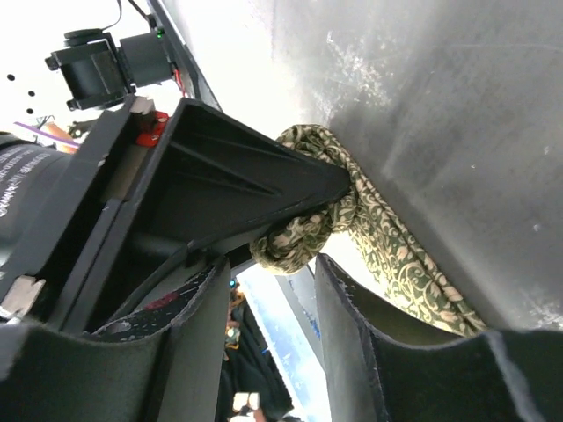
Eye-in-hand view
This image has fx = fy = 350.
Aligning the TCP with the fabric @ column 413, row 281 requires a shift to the right.
